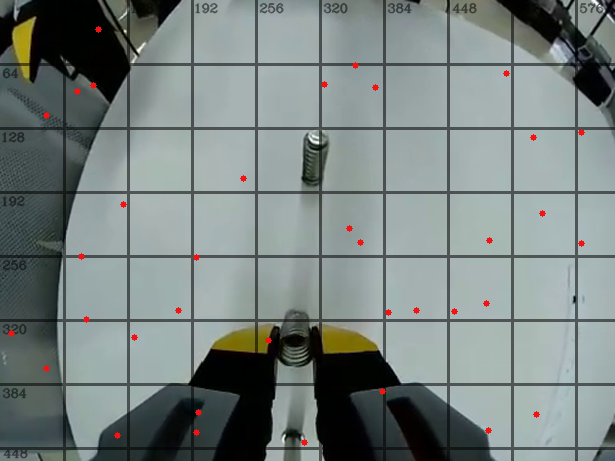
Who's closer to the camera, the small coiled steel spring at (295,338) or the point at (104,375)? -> small coiled steel spring at (295,338)
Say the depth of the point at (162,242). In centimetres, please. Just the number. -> 18.0
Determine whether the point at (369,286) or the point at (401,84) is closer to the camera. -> point at (369,286)
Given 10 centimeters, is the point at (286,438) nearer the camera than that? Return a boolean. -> false
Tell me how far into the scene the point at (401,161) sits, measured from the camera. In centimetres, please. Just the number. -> 20.6
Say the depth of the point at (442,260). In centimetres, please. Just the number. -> 18.7
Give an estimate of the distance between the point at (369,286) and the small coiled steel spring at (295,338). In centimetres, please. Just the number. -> 8.4
